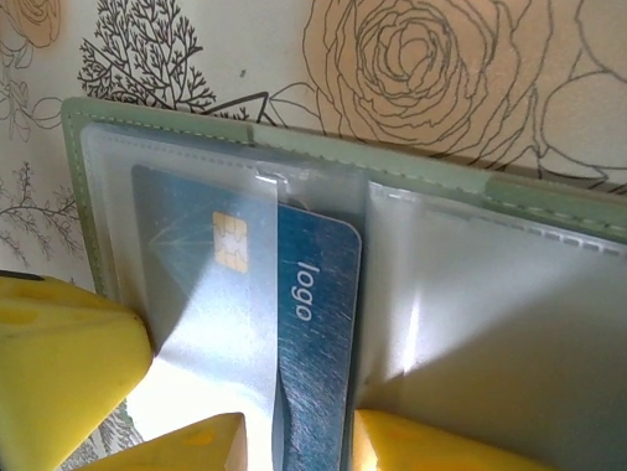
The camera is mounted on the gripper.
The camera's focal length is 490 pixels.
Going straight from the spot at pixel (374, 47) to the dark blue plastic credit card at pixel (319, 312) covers 4.5 cm.
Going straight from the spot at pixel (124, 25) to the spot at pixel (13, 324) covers 6.9 cm.
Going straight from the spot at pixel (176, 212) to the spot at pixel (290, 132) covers 3.3 cm.
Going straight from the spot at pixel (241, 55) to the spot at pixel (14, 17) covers 8.4 cm.
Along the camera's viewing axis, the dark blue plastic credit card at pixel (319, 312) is 8.7 cm out.
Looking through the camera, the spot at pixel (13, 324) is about 10.2 cm away.
